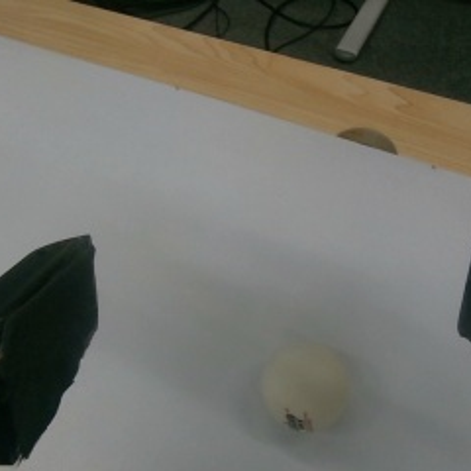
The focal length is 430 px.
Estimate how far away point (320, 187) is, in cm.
28.8
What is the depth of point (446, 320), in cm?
23.8
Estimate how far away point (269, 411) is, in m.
0.21
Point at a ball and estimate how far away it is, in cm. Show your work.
Pixel: (305, 387)
Edge pixels: (261, 386), (350, 386)
Size in the image = 350 - 261 = 89 px
Real size ~ 4.0 cm
Depth = focal length * real size / size in the image = 430 * 4.0 / 89 = 19.3 cm
